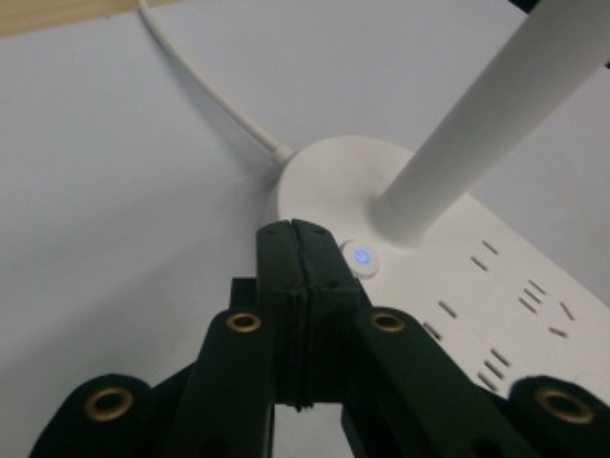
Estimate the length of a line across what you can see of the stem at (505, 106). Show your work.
Physical size: about 2.1 cm
Endpoints: (479, 78), (530, 133)
Apparent size = sqrt((530 - 479)^2 + (133 - 78)^2) = 75 px
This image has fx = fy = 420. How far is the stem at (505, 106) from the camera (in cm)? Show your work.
Depth = focal length * physical size / apparent size = 420 * 2.1 / 75 = 11.8 cm
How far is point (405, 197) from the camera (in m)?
0.150
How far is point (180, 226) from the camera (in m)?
0.182
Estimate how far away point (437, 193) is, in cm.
14.2
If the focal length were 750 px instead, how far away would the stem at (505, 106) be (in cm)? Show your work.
Depth = focal length * physical size / apparent size = 750 * 2.1 / 75 = 21.0 cm
